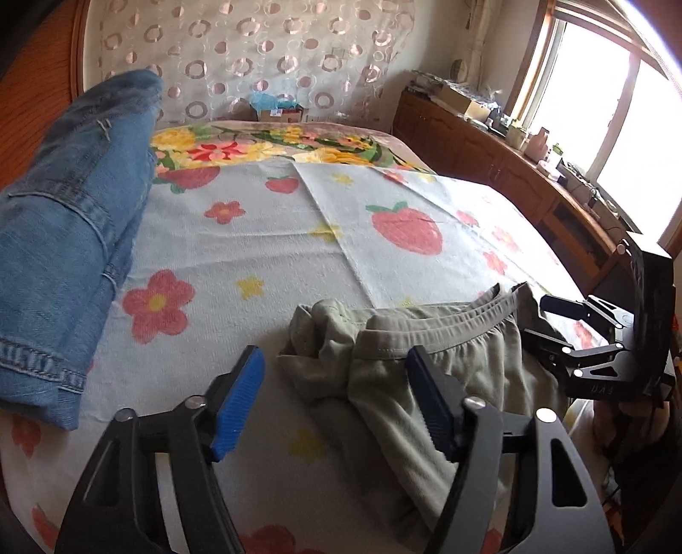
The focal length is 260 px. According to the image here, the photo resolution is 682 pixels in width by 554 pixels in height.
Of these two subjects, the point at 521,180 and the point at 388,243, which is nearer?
the point at 388,243

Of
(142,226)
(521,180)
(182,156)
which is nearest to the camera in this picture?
(142,226)

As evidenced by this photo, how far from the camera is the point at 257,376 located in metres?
0.11

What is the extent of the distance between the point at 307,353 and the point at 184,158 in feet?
3.18

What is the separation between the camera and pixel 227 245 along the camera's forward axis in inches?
7.58

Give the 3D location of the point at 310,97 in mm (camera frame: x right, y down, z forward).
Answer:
(-185, -1450, 1599)

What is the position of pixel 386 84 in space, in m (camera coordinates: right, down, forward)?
(0.420, -1.677, 1.643)

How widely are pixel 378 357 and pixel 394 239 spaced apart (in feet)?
0.48

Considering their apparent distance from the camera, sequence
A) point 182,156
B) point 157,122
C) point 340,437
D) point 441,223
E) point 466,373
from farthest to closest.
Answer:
1. point 157,122
2. point 182,156
3. point 441,223
4. point 466,373
5. point 340,437

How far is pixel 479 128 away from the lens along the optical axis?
131.5 cm

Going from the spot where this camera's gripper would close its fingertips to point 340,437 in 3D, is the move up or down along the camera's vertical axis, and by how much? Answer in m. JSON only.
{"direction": "down", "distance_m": 0.039}

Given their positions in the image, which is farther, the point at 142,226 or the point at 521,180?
the point at 521,180

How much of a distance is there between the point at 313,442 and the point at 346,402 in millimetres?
28

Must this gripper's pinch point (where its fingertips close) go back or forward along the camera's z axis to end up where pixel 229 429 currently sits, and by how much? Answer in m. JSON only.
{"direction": "back", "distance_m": 0.060}

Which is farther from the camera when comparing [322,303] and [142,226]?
[142,226]

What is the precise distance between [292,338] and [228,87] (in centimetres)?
199.5

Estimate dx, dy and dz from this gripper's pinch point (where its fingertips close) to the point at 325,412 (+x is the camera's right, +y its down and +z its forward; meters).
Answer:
(-0.005, 0.027, -0.005)

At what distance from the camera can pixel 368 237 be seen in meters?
0.23

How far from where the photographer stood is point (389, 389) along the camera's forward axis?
117mm

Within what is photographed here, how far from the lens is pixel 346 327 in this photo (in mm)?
136

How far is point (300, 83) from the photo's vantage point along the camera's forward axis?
4.898ft

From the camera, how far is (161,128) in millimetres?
1331

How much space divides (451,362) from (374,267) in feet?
0.32

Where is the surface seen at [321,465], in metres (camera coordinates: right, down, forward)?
(-0.007, 0.089, 0.114)

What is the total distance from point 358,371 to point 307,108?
2.11 metres

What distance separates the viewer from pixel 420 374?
0.10m

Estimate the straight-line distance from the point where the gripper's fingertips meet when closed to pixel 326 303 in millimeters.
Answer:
34
